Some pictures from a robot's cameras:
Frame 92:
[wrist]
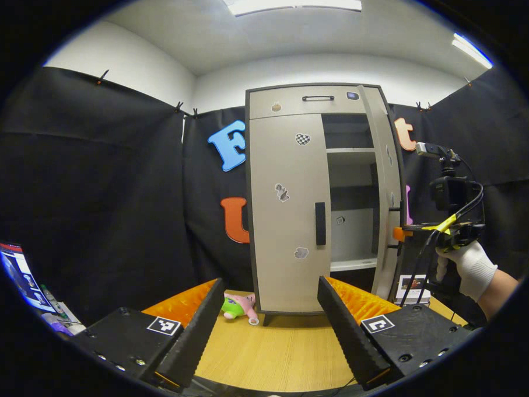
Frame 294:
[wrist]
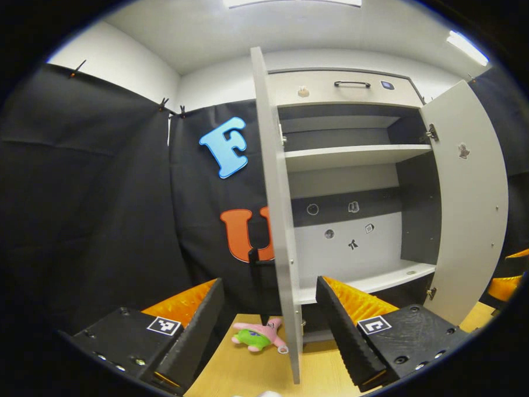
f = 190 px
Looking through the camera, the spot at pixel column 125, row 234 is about 58.7 cm away.
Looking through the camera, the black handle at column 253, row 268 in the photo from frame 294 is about 77.3 cm away.
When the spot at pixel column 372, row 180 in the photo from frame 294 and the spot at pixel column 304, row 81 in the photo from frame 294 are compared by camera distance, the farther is the spot at pixel column 372, row 180 in the photo from frame 294.
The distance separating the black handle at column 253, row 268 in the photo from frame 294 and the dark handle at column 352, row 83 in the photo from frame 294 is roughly 85.6 cm.
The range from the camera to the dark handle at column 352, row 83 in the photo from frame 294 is 37.6 cm.
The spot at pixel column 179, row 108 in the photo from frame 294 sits 89.5 cm from the camera.
